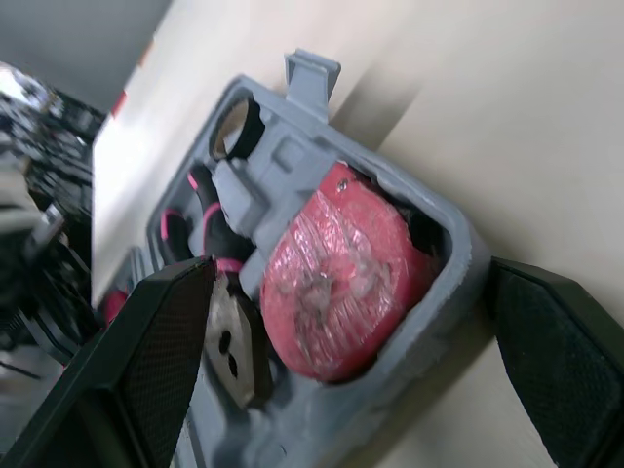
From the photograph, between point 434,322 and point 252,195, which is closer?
point 434,322

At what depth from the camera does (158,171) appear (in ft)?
1.097

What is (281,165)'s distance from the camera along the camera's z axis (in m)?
0.168

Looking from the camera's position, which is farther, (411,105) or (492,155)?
(411,105)

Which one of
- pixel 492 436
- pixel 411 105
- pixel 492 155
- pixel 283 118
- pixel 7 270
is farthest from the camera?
pixel 7 270

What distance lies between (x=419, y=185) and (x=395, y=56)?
0.084 meters

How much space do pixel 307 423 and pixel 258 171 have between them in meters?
0.116

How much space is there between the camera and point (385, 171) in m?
0.101

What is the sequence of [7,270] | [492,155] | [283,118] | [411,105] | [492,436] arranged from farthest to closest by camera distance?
[7,270] → [283,118] → [411,105] → [492,155] → [492,436]

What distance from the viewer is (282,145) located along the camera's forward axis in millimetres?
173

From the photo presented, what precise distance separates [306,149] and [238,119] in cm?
6.7

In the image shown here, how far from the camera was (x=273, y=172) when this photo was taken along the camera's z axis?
170 mm

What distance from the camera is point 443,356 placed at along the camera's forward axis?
0.311 ft

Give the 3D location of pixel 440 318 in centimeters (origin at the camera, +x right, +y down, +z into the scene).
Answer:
(2.8, 1.8, 8.3)

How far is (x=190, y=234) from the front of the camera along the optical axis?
0.228 m

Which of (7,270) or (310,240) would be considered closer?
(310,240)

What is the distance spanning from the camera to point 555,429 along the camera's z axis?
0.069 m

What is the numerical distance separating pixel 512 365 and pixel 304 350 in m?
0.050

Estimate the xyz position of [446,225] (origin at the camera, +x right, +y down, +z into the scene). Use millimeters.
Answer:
(30, -2, 85)

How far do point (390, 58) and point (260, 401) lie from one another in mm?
137

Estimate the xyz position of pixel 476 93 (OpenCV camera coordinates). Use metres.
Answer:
(0.051, -0.044, 0.116)

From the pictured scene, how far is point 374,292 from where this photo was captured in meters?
0.091

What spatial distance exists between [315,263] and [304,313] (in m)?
0.015
